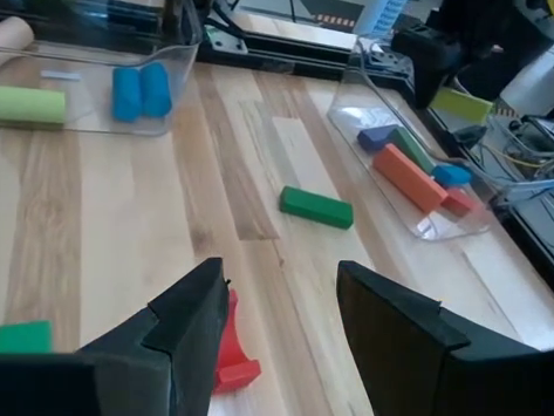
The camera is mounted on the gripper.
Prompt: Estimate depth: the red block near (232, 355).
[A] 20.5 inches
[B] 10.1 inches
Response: B

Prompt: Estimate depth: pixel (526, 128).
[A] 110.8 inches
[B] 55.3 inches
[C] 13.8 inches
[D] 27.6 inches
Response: A

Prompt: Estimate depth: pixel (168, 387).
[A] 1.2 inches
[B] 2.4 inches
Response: B

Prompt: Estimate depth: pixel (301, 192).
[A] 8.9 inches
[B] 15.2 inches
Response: B

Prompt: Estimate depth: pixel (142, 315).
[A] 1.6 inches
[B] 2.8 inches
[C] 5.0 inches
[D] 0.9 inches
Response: B

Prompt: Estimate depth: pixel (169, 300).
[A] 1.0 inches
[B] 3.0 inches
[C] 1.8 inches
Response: B

